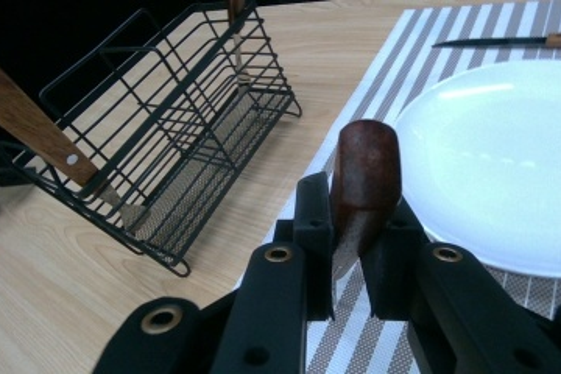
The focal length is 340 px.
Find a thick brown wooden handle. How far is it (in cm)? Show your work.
Position in the image: (24, 111)
Opposite edges: (16, 136), (41, 111)
Size in the image = sqrt((41 - 16)**2 + (136 - 111)**2) = 35 px
Actual size ~ 1.7 cm
Distance = focal length * actual size / size in the image = 340 * 1.7 / 35 = 16.5 cm
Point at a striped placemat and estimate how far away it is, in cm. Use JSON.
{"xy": [357, 345], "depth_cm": 21.3}
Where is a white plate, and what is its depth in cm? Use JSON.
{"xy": [519, 133], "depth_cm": 26.9}
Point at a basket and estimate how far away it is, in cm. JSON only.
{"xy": [170, 102], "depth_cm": 22.6}
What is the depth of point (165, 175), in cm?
37.9
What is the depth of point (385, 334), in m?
0.212
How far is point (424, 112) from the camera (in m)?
0.301
